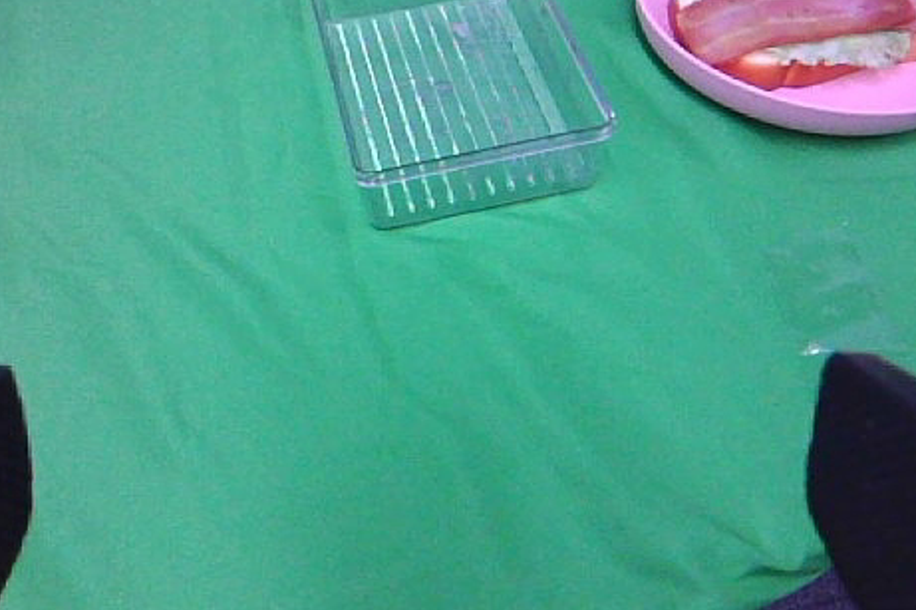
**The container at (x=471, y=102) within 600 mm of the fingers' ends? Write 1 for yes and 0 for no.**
1

